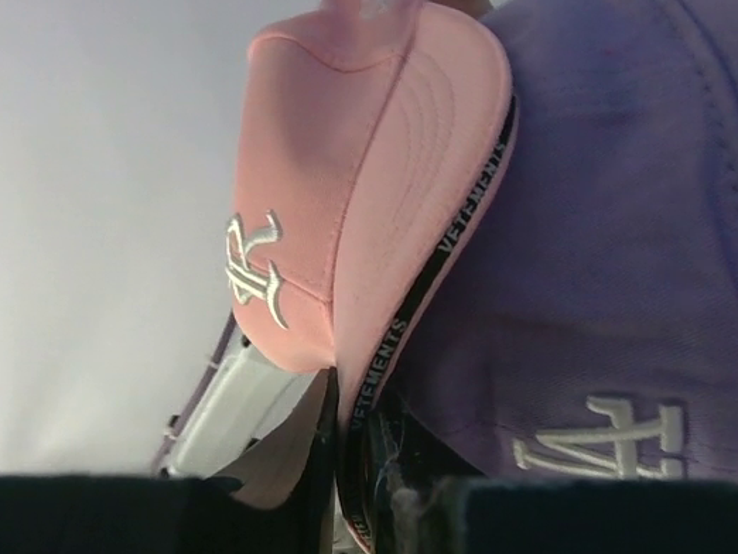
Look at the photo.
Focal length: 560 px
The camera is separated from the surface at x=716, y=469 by 5 in.
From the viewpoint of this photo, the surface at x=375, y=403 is 4 in away.
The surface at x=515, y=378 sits 5 in from the camera.
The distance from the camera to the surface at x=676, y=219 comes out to 5 in.
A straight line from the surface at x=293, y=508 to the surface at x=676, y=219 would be 4 in long.
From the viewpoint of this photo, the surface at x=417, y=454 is 3 in away.
